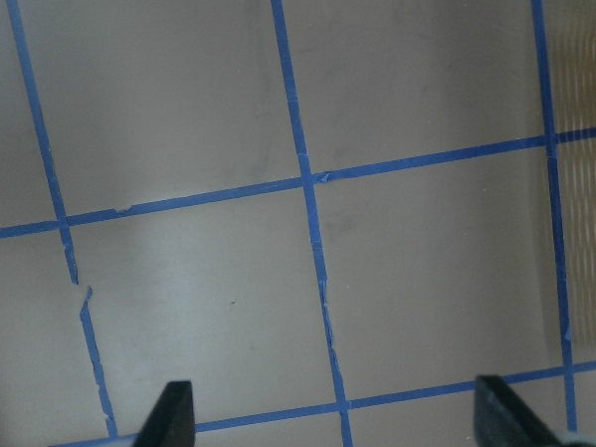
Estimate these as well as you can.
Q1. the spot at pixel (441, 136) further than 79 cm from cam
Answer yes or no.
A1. no

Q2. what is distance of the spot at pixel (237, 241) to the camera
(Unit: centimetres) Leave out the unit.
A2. 46.3

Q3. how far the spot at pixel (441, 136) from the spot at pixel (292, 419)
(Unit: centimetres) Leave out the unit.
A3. 32.9

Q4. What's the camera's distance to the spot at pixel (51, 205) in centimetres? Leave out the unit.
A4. 45.6

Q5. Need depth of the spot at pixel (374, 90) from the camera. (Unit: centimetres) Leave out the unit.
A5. 44.0

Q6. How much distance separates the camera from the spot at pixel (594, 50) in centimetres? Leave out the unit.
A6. 43.4

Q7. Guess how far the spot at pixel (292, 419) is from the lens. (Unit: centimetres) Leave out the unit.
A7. 49.3

